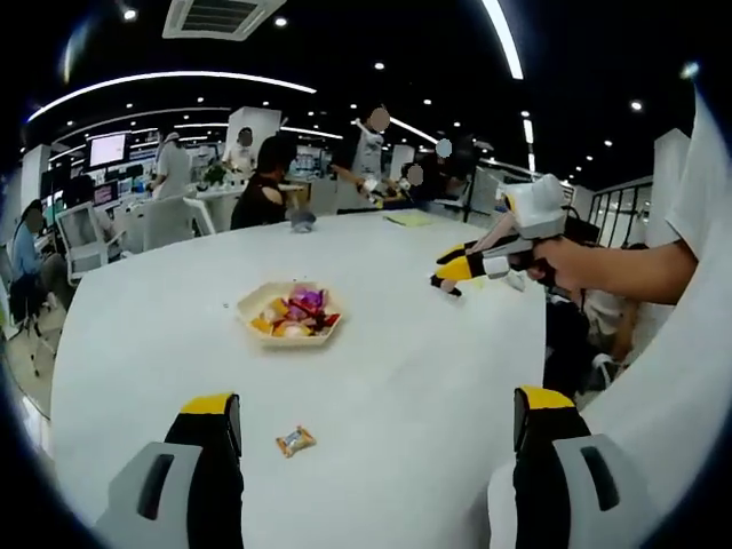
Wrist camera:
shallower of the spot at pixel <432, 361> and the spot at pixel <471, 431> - the spot at pixel <471, 431>
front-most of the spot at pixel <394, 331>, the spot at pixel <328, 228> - the spot at pixel <394, 331>
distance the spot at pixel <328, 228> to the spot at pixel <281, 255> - 41.4 cm
